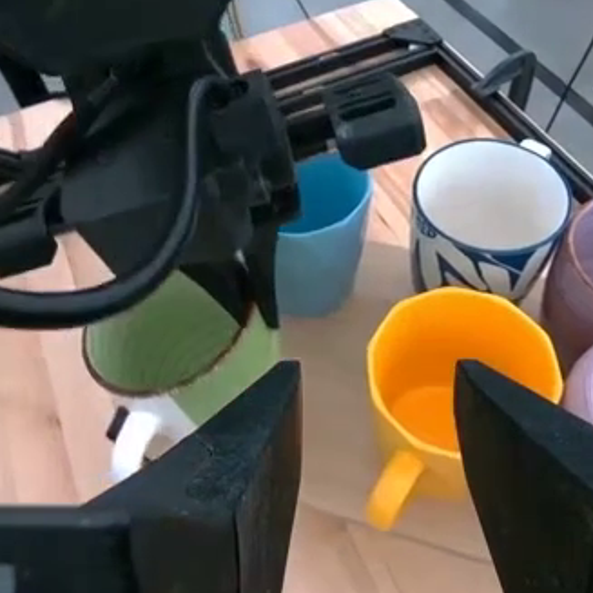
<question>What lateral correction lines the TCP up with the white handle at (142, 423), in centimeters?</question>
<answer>9.7cm to the left</answer>
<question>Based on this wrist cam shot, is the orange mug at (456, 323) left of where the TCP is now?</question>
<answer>nope</answer>
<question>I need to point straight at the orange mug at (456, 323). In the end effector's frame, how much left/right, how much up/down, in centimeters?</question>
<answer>5.6cm to the right; 7.5cm down</answer>
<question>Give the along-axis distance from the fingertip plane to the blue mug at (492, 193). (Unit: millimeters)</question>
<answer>roughly 226mm</answer>
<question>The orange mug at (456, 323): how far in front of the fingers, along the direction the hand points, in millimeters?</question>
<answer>roughly 187mm</answer>
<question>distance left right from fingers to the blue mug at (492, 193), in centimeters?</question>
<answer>8.0cm to the right</answer>
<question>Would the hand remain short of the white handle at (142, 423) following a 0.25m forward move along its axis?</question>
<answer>nope</answer>
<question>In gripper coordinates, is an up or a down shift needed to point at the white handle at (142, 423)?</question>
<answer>down</answer>
